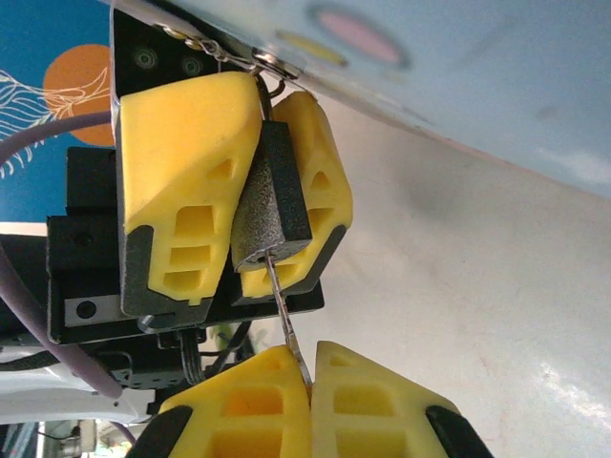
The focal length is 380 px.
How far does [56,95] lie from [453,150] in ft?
2.135

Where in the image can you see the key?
(280, 298)

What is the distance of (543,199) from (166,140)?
0.385ft

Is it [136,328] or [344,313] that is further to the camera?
[344,313]

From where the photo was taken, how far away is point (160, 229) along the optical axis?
81mm

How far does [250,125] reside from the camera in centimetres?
7.4

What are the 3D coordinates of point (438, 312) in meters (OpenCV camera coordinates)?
(0.062, 0.038, 0.171)

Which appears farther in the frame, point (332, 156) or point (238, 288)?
point (238, 288)

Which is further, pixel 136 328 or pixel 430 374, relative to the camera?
pixel 430 374

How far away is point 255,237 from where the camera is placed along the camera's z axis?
84mm

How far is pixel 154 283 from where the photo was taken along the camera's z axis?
9.6cm

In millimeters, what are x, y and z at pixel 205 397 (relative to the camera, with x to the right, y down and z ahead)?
(-17, 30, 66)

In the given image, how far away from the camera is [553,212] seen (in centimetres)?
12.0

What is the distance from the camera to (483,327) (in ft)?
0.478

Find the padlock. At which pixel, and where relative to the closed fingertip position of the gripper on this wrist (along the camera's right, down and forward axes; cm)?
[274,196], offset (-0.7, -4.0, -1.7)

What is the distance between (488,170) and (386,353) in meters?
0.117

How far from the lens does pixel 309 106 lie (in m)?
0.082

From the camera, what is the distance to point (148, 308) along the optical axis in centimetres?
10.3

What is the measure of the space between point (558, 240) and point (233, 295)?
10.8 centimetres

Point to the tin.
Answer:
(477, 76)
